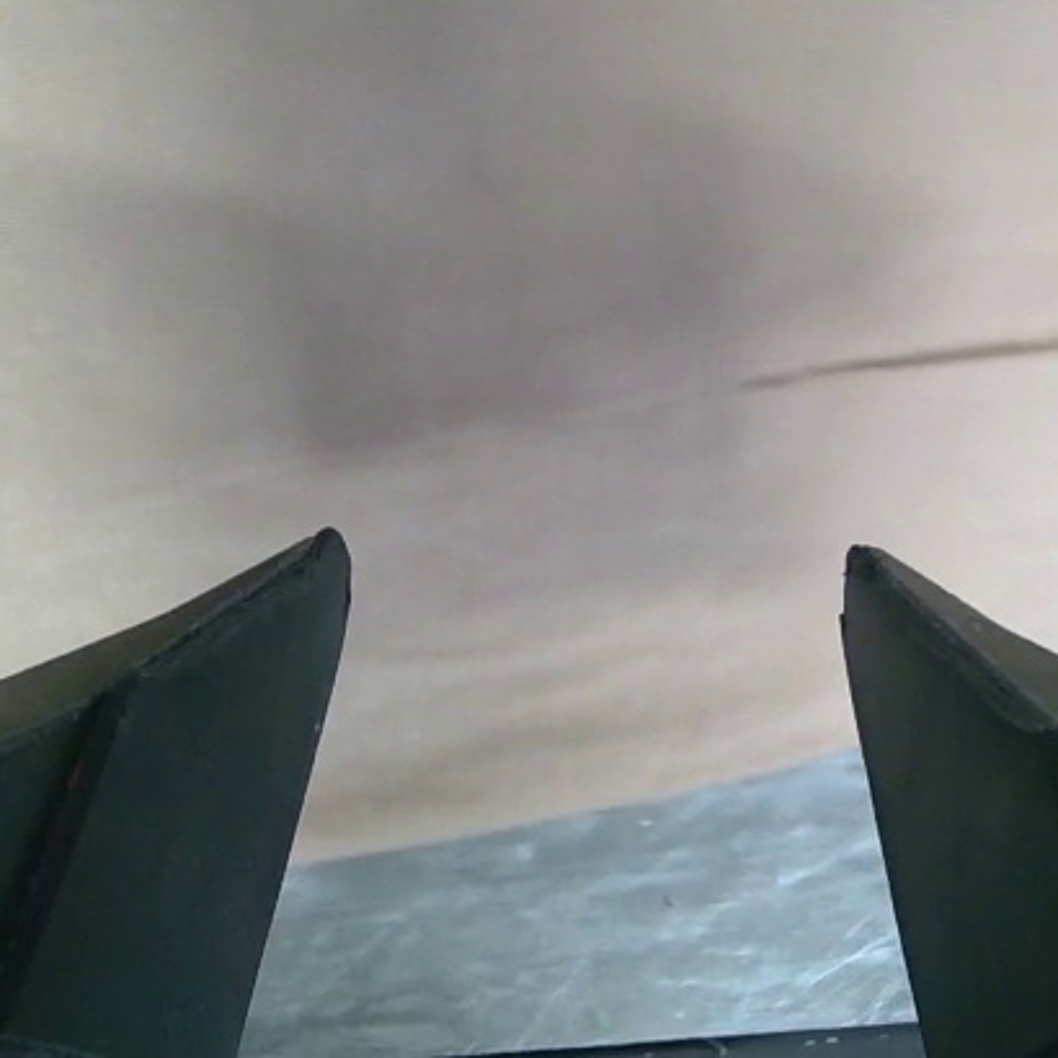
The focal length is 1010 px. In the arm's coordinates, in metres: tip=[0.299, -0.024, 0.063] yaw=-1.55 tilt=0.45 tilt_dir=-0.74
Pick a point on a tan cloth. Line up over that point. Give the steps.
Tan cloth: pixel (380, 179)
Spot straight below the gripper: (515, 395)
Error right in the picture ≈ -0.019 m
Error up in the picture ≈ 0.043 m
Picture right, in the arm's axes = (cos(yaw), sin(yaw)) = (cos(-1.55), sin(-1.55)) = (0.021, -1.000)
Picture up, in the arm's axes = (-sin(yaw), cos(yaw)) = (1.000, 0.021)
Move = error right × picture right + error up × picture up = -0.019 × (0.021, -1.000) + 0.043 × (1.000, 0.021) = (0.043, 0.020) m
Target = tip + move = (0.299, -0.024) + (0.043, 0.020) = (0.342, -0.004) m
Length of the move = √(0.043² + 0.020²) = 0.047 m
Lined up before the move (within 0.02 m)? 0.047 ≥ 0.02, so no
